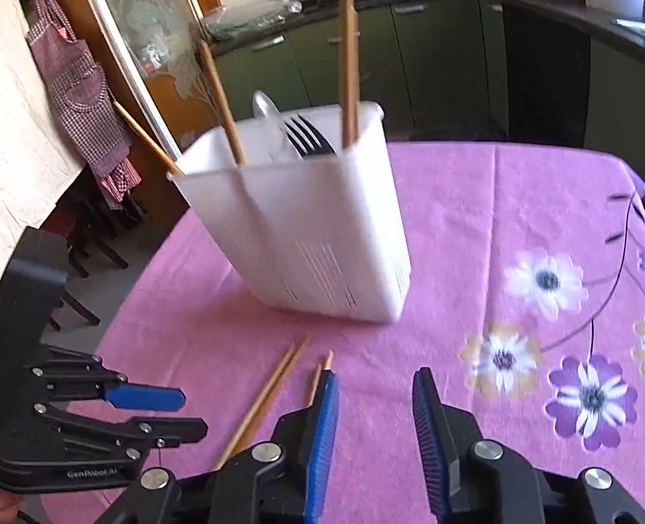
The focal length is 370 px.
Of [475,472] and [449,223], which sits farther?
[449,223]

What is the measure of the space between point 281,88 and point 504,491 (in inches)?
71.84

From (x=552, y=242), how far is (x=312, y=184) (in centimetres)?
23.1

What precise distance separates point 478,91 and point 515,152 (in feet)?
4.85

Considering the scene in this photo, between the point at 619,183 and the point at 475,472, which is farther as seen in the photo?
the point at 619,183

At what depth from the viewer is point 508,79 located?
1.25 m

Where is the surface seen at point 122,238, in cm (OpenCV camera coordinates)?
(-132.3, -17.6, 217.4)

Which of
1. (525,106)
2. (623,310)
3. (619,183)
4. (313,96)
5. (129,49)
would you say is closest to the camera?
(623,310)

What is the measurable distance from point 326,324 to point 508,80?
4.780 feet

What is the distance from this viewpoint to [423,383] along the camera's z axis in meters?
0.11

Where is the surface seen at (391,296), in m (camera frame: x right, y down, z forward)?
(0.049, 0.025, 0.259)

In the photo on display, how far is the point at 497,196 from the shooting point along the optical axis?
0.35 metres

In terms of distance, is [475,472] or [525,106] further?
[525,106]

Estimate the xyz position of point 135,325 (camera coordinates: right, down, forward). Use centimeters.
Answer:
(-22.4, 7.0, 39.4)

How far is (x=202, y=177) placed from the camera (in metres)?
0.22

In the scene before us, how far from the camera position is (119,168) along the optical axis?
1.22 metres

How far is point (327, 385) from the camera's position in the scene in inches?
4.37

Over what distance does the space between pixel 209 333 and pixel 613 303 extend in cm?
36.4

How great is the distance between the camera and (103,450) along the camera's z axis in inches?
5.42

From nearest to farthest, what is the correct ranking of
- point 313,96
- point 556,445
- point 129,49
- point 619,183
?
point 556,445, point 619,183, point 129,49, point 313,96

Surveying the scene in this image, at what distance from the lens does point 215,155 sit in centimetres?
27.0

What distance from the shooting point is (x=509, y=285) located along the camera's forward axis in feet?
0.89

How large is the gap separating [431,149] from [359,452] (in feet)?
1.20
